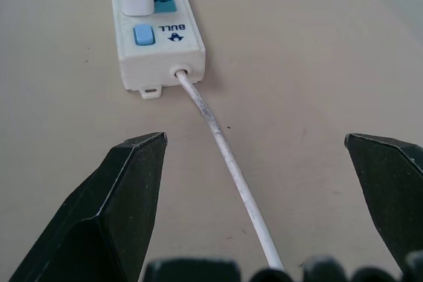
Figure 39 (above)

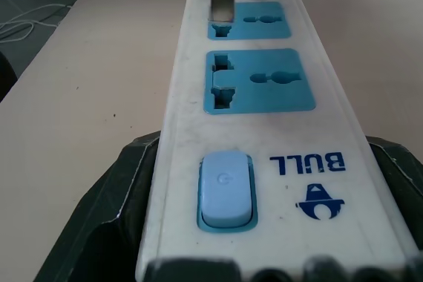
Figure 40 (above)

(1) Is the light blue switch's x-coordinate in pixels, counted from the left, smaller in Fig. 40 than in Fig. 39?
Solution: No
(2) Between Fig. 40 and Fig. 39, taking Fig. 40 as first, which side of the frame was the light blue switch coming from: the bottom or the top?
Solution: The bottom
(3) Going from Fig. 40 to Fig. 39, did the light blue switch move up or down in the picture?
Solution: Up
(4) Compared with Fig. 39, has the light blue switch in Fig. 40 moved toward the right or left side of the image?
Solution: Right
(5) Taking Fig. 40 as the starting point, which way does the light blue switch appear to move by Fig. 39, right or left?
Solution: Left
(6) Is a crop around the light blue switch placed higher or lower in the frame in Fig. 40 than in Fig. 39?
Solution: Lower
